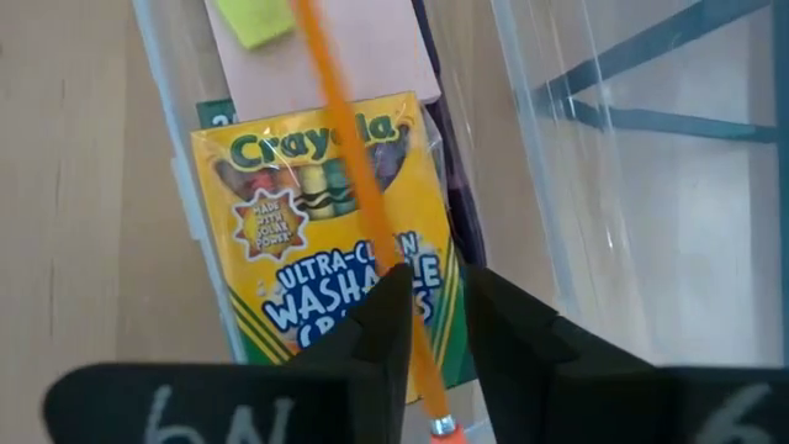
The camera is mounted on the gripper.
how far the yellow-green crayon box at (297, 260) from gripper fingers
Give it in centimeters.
4.0 centimeters.
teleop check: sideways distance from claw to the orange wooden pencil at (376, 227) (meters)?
Approximately 0.015 meters to the left.
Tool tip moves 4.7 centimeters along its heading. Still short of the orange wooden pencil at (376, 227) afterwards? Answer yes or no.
no
